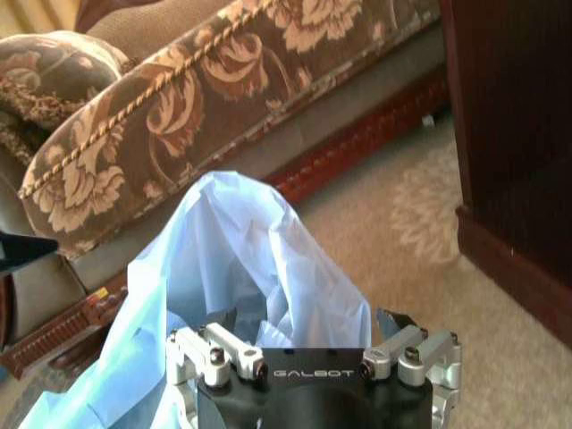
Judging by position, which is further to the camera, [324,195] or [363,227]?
[324,195]

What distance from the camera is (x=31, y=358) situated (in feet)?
2.590

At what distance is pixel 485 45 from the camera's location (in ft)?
1.361

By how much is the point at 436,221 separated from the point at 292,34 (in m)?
0.440

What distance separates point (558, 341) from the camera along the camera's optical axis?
0.385m

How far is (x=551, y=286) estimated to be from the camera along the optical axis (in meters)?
0.371

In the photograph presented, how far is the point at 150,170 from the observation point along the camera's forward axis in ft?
2.125

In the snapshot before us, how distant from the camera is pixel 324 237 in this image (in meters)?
0.784

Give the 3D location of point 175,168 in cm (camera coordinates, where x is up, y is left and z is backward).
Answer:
(8.7, 25.6, -65.6)

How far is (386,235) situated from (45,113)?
0.845 metres

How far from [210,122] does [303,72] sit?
0.733ft

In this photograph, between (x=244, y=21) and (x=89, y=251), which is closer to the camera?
(x=244, y=21)

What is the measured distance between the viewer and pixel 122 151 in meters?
0.635

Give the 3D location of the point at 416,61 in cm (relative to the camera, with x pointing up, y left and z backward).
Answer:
(32.2, -34.5, -78.2)

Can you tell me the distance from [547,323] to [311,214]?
1.907ft

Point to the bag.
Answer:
(232, 259)

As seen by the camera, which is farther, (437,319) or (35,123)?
(35,123)

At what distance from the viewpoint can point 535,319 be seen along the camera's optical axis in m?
0.413
